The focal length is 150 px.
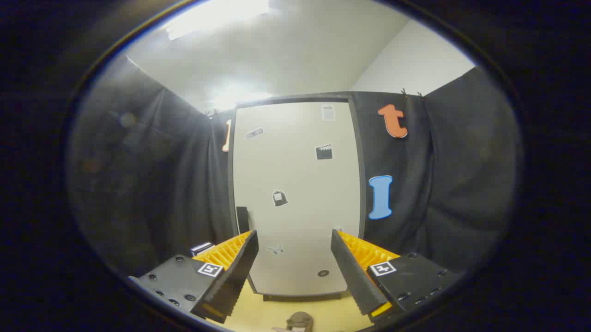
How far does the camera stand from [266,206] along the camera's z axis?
385 mm

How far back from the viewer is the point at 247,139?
15.91 inches

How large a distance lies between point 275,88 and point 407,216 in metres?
2.306

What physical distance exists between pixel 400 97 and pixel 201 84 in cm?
247.0

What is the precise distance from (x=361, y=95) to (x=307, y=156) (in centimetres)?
85.8

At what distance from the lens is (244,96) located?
78.65 inches

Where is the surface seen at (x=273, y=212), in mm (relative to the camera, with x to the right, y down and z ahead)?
(-68, 122, 383)

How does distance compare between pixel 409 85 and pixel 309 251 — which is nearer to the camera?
pixel 309 251

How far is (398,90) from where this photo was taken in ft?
2.871

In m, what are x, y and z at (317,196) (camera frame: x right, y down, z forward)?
(0.046, 0.072, 0.384)

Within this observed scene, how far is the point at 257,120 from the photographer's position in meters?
0.408

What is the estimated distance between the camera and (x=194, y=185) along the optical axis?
0.913m

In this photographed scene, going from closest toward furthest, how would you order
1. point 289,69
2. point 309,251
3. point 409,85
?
1. point 309,251
2. point 409,85
3. point 289,69

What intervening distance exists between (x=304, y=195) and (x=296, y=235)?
13.1 cm

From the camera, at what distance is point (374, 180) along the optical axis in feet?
2.163

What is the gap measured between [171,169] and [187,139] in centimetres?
28.6

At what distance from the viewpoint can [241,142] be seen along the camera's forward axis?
1.326 ft

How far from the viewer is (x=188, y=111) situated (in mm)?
812

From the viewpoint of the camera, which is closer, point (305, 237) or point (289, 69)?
point (305, 237)

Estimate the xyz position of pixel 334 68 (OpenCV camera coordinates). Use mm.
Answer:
(408, -1397, 1350)

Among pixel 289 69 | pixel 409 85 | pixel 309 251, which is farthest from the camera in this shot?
pixel 289 69

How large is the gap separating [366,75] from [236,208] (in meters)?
1.872

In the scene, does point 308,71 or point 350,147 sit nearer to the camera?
point 350,147
